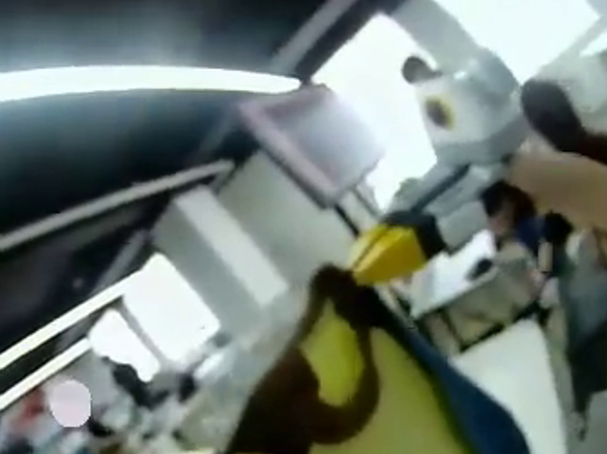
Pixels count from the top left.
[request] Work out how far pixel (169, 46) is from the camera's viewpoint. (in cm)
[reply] 278.0 cm
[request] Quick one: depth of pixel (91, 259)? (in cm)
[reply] 453.7 cm
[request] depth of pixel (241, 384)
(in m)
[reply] 2.736 m
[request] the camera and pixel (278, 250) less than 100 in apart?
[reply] no
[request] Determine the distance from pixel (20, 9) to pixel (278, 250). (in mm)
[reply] 4794 mm
